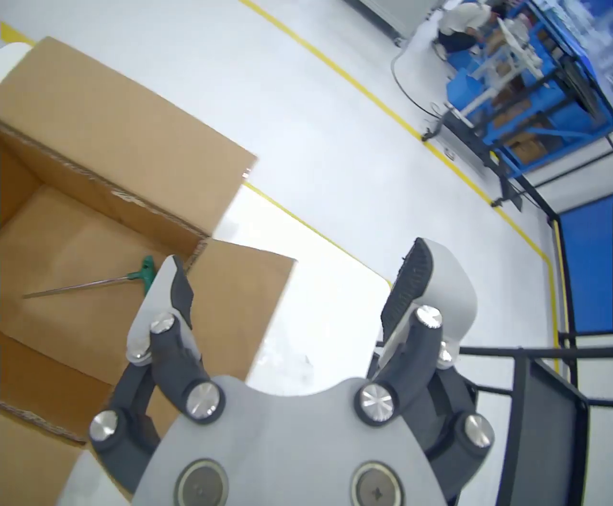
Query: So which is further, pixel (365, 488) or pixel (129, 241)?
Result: Pixel (129, 241).
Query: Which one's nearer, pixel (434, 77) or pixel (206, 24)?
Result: Pixel (206, 24).
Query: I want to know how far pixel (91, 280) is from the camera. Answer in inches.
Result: Approx. 13.2 in.
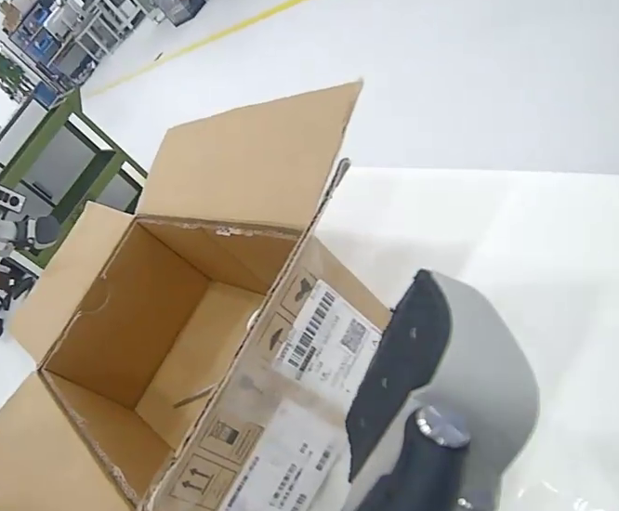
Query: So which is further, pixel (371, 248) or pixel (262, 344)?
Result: Pixel (371, 248).
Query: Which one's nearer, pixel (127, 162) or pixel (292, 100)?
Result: Pixel (292, 100).
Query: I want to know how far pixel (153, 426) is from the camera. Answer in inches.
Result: Approx. 20.7 in.
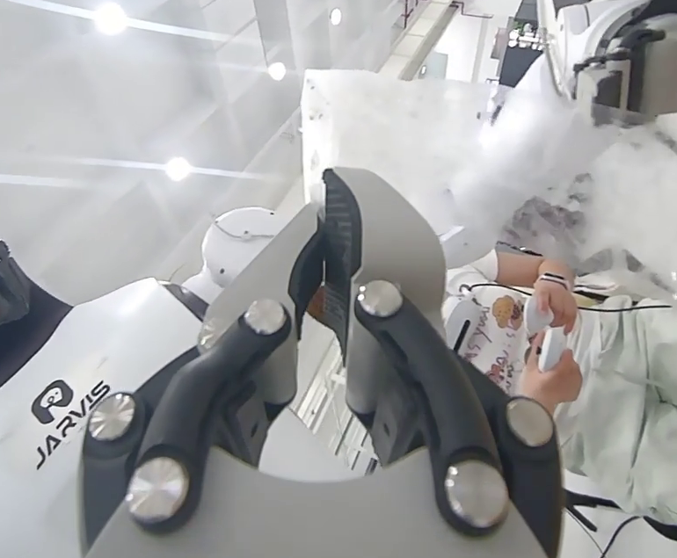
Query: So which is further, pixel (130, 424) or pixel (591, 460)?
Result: Pixel (591, 460).
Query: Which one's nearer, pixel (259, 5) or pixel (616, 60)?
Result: Pixel (616, 60).
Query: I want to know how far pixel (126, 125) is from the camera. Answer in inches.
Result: Approx. 136.6 in.
